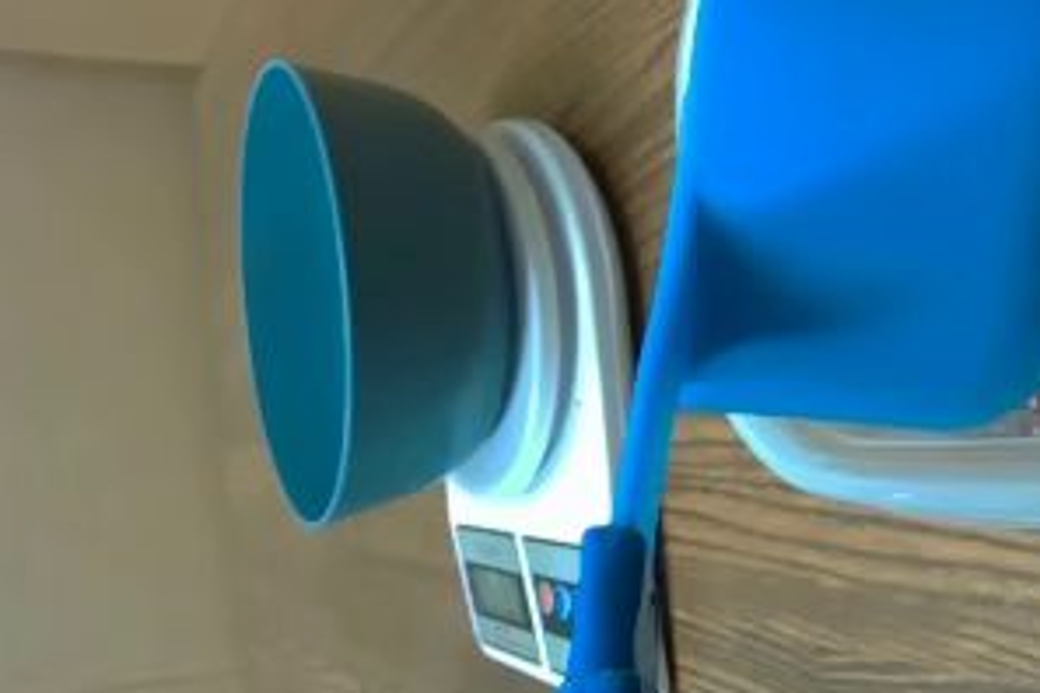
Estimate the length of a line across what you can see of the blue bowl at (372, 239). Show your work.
Actual size ≈ 13.6 cm
Edges: (349, 79), (404, 491)
Size in the image = sqrt((404 - 349)^2 + (491 - 79)^2) = 416 px
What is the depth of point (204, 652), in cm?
115.2
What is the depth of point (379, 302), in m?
0.342
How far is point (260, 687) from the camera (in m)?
1.072
